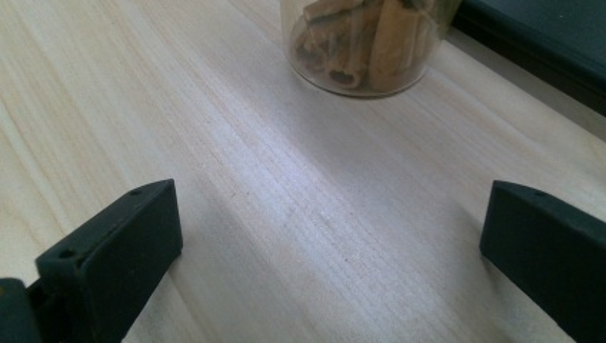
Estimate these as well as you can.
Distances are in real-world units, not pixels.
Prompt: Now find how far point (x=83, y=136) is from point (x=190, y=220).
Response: My estimate is 5.6 centimetres.

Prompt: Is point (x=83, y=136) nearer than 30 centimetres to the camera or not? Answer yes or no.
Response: Yes

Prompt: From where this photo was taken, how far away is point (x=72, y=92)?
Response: About 12.5 centimetres.

